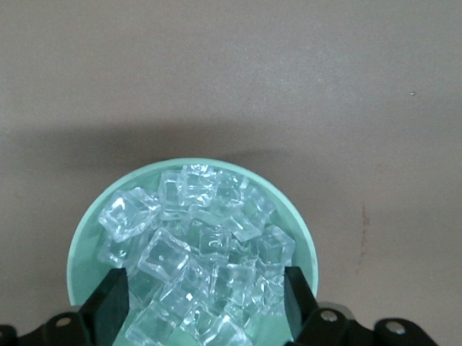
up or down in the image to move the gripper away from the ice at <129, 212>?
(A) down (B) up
(A) down

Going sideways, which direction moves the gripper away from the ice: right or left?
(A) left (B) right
(B) right

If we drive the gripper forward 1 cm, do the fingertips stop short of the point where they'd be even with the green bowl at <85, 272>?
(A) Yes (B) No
(A) Yes

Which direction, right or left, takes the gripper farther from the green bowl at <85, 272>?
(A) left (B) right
(B) right

